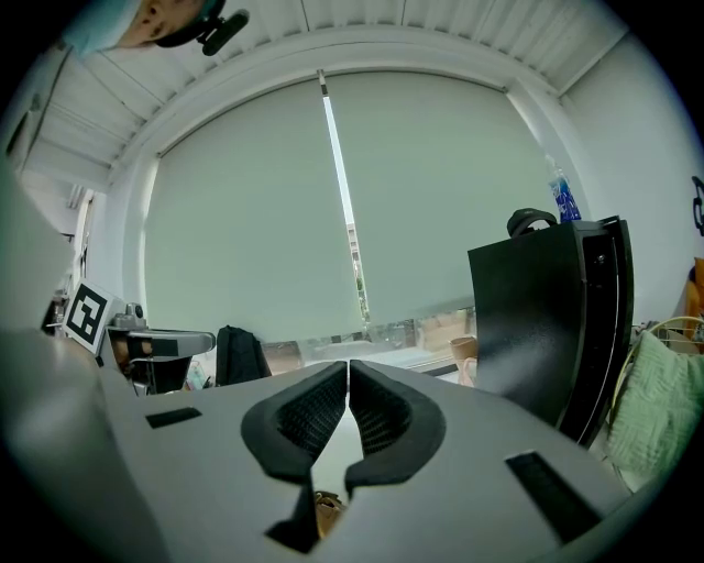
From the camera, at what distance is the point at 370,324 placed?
74.0 cm

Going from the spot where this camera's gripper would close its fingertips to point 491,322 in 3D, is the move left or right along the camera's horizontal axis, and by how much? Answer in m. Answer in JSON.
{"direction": "right", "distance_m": 0.436}

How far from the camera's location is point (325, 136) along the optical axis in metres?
0.77

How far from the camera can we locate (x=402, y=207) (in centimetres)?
73.1

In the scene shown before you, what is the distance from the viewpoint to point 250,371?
691 mm

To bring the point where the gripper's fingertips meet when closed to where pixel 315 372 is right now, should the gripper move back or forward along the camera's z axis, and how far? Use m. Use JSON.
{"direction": "back", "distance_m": 0.021}

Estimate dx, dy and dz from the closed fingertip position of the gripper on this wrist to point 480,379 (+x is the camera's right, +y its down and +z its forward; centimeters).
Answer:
(47.5, 31.7, 33.9)

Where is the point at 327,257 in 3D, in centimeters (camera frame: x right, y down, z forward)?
(-10.7, -9.1, 77.6)

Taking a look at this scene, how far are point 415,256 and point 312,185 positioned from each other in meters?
0.62

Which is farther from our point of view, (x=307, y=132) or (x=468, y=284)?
(x=307, y=132)

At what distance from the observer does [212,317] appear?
81.7 centimetres

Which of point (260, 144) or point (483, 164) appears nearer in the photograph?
point (483, 164)

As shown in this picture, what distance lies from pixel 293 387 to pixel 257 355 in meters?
0.87

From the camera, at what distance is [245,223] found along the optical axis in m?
0.80

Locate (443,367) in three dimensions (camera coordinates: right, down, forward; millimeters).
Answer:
(531, 514, 791)

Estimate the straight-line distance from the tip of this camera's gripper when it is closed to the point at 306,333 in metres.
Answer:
0.75

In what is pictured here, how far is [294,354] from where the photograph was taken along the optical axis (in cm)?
100.1

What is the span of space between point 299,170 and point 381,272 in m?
0.69

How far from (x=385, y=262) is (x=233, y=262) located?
0.81 meters

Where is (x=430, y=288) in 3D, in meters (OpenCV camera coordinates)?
(0.374, 0.054, 0.719)

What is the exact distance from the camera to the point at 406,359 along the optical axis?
94.0 centimetres

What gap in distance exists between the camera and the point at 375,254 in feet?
2.42

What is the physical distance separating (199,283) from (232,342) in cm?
45.7

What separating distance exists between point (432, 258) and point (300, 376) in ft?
2.54
